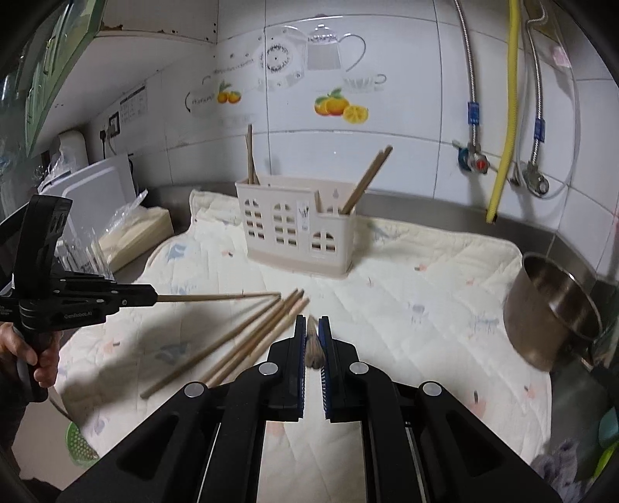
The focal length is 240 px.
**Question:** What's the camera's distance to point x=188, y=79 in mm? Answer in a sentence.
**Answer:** From the viewpoint of this photo, point x=188, y=79 is 392 millimetres away.

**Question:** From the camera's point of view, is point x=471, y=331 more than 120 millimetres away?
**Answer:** Yep

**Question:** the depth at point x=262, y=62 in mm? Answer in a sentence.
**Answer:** The camera sees point x=262, y=62 at a depth of 342 millimetres.

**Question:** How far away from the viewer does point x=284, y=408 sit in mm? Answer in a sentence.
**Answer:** Along the camera's viewing axis, point x=284, y=408 is 64 millimetres out.

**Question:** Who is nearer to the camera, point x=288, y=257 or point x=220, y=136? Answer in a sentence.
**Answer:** In this photo, of point x=288, y=257 and point x=220, y=136, the one closer to the camera is point x=288, y=257.

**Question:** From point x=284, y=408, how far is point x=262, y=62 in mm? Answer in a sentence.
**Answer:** As the crow flies, point x=284, y=408 to point x=262, y=62 is 530 millimetres.

